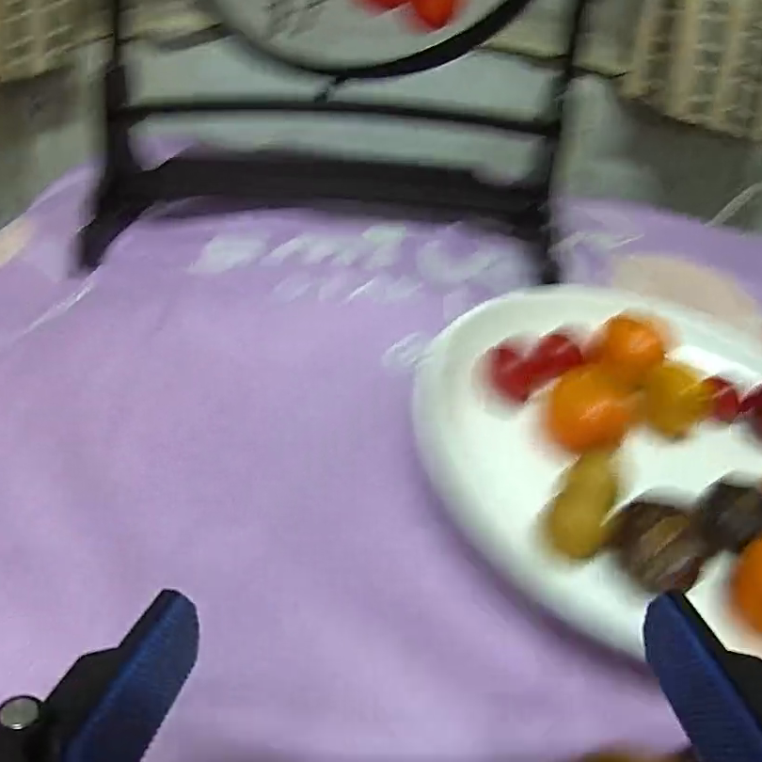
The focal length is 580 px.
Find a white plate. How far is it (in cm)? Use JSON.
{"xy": [489, 456], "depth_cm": 25.7}
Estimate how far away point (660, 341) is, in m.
0.296
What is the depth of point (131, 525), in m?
0.205
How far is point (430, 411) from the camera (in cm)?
23.2
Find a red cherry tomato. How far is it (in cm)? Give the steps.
Pixel: (510, 367)
Edges: (500, 344), (523, 402)
Size in the image = √((523 − 500)² + (402 − 344)²) = 62 px
True size ≈ 3.2 cm
Depth = focal length × true size ÷ size in the image = 580 × 3.2 ÷ 62 = 29.9 cm
